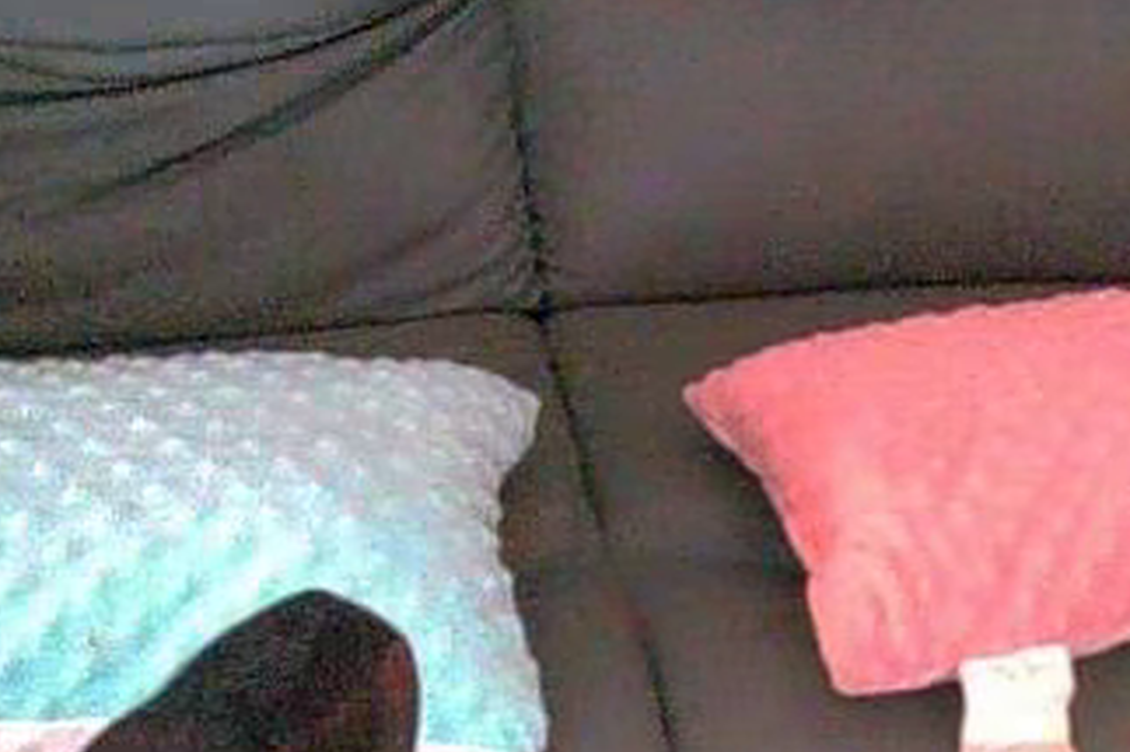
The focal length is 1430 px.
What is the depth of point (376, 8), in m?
0.83
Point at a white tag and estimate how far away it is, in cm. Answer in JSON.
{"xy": [1016, 690], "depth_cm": 56.9}
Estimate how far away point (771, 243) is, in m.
0.91
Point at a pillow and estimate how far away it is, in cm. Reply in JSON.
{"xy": [1093, 470], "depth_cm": 59.6}
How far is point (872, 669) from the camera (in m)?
0.56
